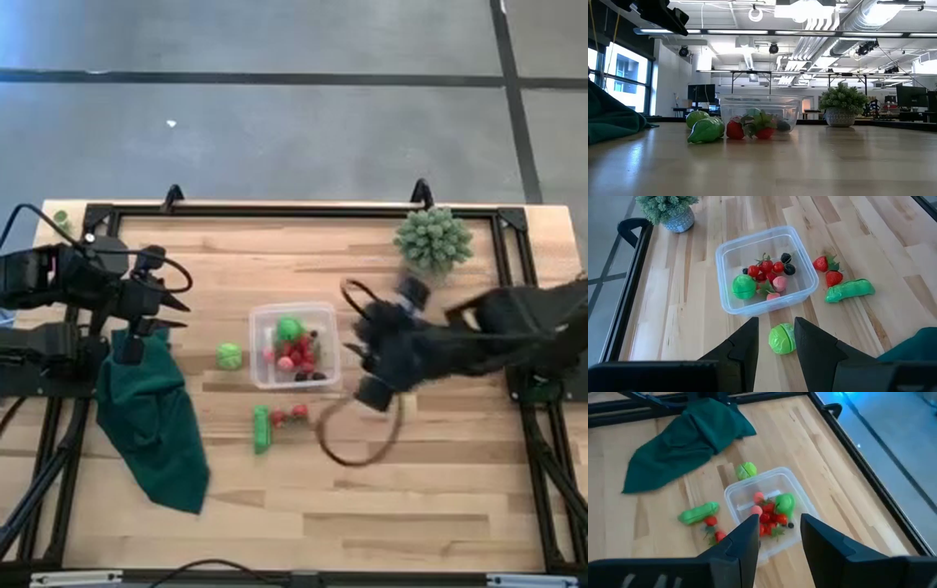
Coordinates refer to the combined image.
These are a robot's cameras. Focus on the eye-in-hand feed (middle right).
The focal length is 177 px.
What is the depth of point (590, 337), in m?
1.451
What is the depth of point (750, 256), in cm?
41.6
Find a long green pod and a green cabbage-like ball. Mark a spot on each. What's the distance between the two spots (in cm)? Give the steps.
Long green pod: pixel (848, 289), depth ≈ 32.4 cm
Green cabbage-like ball: pixel (781, 339), depth ≈ 28.9 cm
Difference across the image ≈ 15.2 cm
Depth difference = 32.4 - 28.9 = 3.5 cm
Total distance = √(difference across the image² + depth difference²) = √(15.2² + 3.5²) = 15.6 cm
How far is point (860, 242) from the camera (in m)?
0.412
